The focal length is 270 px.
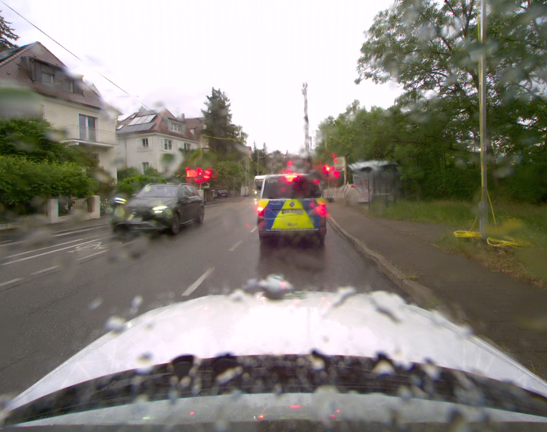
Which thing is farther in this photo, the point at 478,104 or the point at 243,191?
the point at 243,191

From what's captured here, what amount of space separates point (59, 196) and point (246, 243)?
36.0ft

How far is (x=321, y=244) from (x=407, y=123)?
8503 millimetres

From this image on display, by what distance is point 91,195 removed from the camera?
46.3 ft

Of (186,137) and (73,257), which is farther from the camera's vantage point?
(186,137)

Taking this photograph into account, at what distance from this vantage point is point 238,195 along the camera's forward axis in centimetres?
4475

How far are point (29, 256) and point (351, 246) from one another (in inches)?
304

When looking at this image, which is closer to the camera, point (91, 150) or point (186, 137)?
point (91, 150)

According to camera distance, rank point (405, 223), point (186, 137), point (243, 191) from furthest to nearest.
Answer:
1. point (243, 191)
2. point (186, 137)
3. point (405, 223)

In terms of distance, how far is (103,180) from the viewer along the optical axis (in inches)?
841

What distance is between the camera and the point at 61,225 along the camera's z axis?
39.4ft

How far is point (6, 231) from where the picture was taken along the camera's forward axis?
33.5 ft

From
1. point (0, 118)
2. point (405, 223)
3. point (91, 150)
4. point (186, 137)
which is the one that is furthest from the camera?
point (186, 137)

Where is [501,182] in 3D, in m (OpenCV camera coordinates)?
(10.56, -1.56, 12.32)

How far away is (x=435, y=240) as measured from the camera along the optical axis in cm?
639

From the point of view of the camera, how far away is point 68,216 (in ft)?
42.2

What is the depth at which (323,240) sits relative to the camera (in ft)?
23.2

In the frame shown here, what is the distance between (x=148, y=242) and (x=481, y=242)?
8.06 metres

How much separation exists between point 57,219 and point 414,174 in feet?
62.3

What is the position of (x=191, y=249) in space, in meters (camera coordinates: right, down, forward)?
(-2.08, 0.81, 7.16)

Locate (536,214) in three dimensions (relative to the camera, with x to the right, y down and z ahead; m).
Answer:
(9.16, -0.06, 9.35)

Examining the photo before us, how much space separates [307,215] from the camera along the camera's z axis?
280 inches

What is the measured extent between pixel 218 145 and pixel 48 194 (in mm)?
40594
